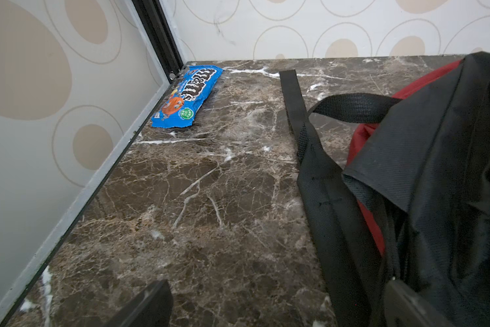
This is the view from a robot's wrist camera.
how should u move the fingers to reach the backpack @ (426, 195) (side, height, depth)
In centimeters, please. Count right and up and forward as positive.
[+9.0, +1.3, +4.9]
